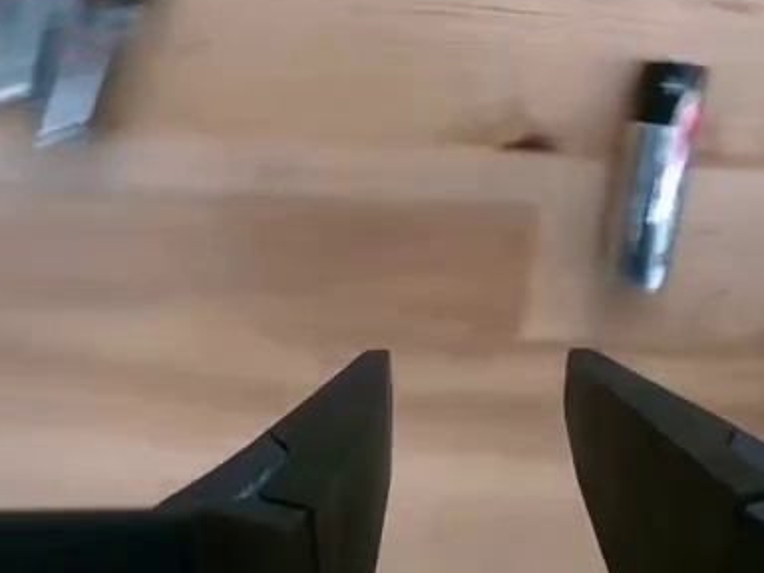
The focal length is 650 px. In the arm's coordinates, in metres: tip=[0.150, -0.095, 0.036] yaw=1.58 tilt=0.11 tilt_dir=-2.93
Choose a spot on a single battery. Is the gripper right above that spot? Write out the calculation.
Single battery: at (657, 203)
Where the gripper would land: (476, 289)
Offset right in the picture ~ 0.040 m
Offset up in the picture ~ 0.023 m
Picture right, in the arm's axes = (cos(yaw), sin(yaw)) = (cos(1.58), sin(1.58)) = (-0.009, 1.000)
Picture up, in the arm's axes = (-sin(yaw), cos(yaw)) = (-1.000, -0.009)
Move = offset right * picture right + offset up * picture up = 0.040 * (-0.009, 1.000) + 0.023 * (-1.000, -0.009) = (-0.023, 0.040) m
Target = tip + move = (0.150, -0.095) + (-0.023, 0.040) = (0.127, -0.055) m
Distance to move = sqrt((-0.023)**2 + 0.040**2) = 0.046 m
Lined up (within 0.02 m)? 0.046 >= 0.02, so no
